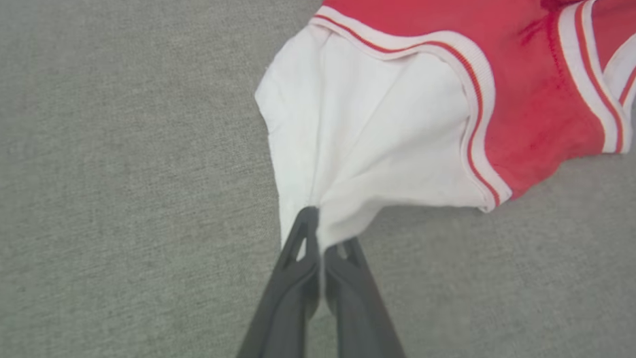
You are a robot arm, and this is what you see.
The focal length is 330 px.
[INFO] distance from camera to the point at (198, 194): 6 in
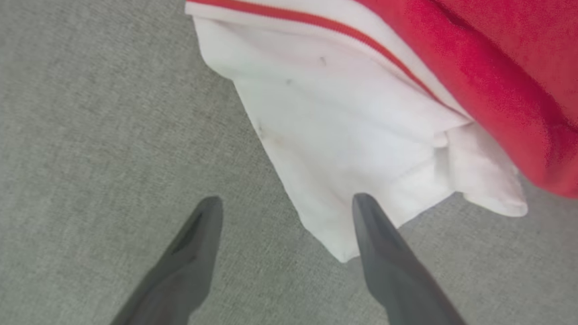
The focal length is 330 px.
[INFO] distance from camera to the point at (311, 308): 6 in
